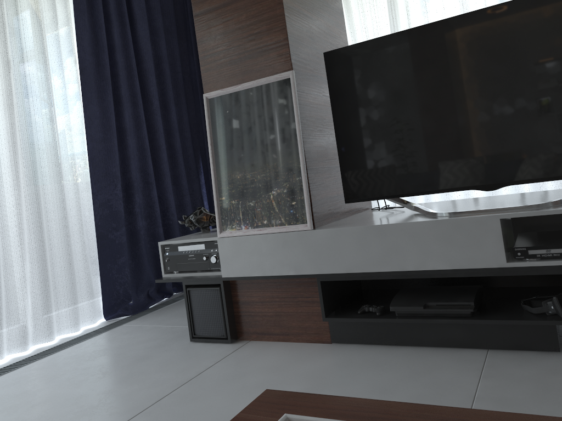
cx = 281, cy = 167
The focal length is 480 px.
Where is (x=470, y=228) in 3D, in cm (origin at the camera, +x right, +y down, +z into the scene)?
(69, 22, 176)

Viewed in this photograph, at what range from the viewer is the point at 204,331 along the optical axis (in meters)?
2.37

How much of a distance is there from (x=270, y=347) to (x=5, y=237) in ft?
5.25

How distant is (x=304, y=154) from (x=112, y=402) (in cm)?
122

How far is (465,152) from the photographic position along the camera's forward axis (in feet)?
6.40

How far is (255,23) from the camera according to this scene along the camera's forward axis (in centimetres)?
223

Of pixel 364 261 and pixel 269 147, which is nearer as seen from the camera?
pixel 364 261

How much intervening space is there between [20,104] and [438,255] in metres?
2.44

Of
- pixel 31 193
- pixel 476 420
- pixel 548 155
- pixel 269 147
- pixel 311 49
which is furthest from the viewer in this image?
pixel 31 193

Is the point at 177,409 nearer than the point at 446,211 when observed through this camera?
Yes

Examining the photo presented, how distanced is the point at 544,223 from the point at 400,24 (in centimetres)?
187

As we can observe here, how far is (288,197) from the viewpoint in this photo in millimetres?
2139

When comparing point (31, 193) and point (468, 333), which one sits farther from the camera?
point (31, 193)

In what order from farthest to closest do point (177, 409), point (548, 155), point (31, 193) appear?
point (31, 193), point (548, 155), point (177, 409)

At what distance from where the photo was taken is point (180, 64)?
160 inches

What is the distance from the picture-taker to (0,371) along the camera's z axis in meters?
2.36

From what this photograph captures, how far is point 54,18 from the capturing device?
3086 mm

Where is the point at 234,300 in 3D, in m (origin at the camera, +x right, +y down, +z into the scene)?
(-0.22, 0.64, 2.34)

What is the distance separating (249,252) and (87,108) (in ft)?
5.55

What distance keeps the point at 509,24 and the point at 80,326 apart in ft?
9.26

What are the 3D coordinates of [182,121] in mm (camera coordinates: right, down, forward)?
(-820, -378, 4037)

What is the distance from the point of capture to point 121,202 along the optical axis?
10.8 ft

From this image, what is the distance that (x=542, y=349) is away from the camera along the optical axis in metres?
1.71
